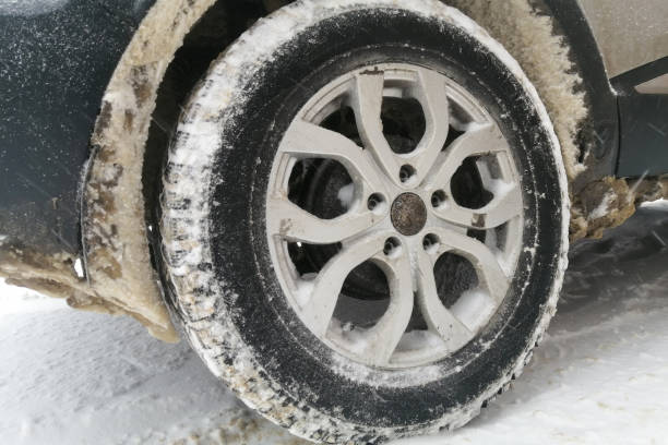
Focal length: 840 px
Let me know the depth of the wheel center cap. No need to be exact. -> 1198 mm
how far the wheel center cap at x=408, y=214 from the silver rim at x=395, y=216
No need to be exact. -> 22 mm
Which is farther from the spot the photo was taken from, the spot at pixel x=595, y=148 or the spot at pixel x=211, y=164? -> The spot at pixel x=595, y=148
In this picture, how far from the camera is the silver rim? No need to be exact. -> 1189 mm
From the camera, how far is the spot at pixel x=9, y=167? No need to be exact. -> 1027 mm
